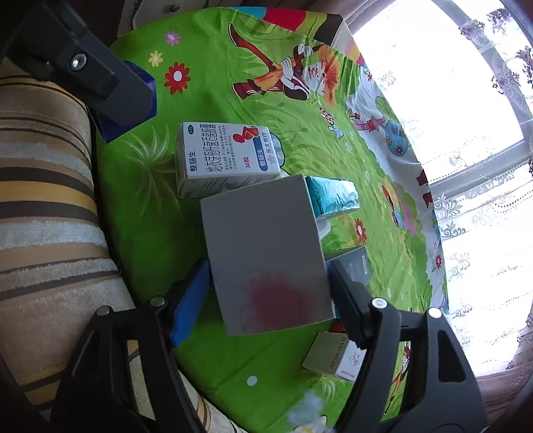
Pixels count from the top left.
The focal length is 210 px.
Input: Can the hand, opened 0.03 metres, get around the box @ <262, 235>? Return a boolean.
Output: False
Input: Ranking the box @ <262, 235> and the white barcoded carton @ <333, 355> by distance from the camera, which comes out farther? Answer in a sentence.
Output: Depth comparison of the box @ <262, 235> and the white barcoded carton @ <333, 355>: the farther is the white barcoded carton.
